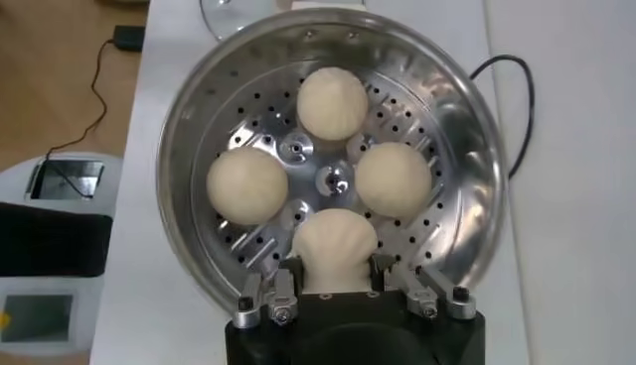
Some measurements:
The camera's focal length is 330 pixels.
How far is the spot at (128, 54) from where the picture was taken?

About 129.0 centimeters

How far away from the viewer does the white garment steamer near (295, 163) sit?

Can't see any white garment steamer

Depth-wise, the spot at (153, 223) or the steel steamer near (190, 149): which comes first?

The steel steamer near (190, 149)

